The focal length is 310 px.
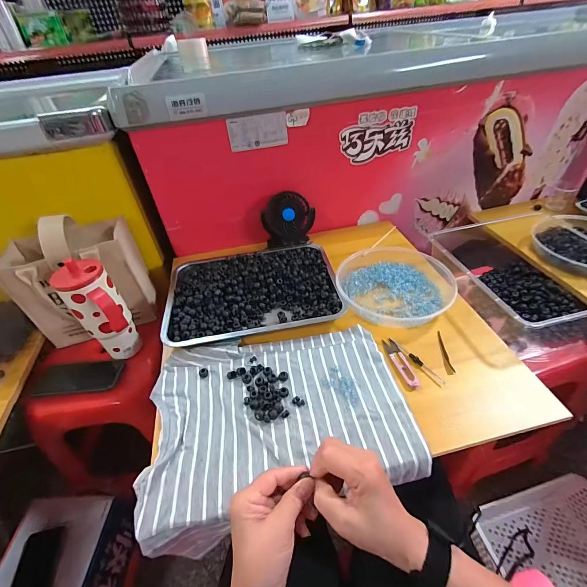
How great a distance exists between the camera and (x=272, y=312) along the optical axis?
63.9 cm

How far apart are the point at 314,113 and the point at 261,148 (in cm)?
13.4

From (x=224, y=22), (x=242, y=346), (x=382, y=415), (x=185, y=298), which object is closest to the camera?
(x=382, y=415)

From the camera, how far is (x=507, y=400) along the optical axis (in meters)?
0.474

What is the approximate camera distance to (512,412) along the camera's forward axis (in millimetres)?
457

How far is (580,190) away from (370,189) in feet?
2.282

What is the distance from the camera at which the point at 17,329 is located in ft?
2.216

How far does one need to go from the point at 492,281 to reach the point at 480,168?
331 millimetres

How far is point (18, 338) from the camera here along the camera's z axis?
2.205 ft

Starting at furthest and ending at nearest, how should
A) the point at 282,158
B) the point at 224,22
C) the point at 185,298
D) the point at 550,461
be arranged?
the point at 224,22 > the point at 550,461 > the point at 282,158 > the point at 185,298

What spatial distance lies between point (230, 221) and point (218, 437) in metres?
0.494

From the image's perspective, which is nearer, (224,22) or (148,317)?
(148,317)

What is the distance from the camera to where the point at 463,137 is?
0.787m

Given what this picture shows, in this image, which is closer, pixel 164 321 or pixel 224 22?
pixel 164 321

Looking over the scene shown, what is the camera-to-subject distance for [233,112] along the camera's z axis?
25.47 inches

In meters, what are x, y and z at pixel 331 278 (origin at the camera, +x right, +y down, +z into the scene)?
(0.078, -0.032, 0.652)

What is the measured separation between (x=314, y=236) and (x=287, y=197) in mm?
146

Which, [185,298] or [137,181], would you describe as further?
[137,181]

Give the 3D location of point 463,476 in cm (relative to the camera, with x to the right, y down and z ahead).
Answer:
(40.9, 44.1, 75.7)

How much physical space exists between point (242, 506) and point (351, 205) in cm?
71.3

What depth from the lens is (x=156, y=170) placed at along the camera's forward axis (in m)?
0.669

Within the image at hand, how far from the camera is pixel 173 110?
59.8 centimetres

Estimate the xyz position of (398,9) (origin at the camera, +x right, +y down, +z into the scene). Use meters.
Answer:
(0.612, -1.662, 1.840)
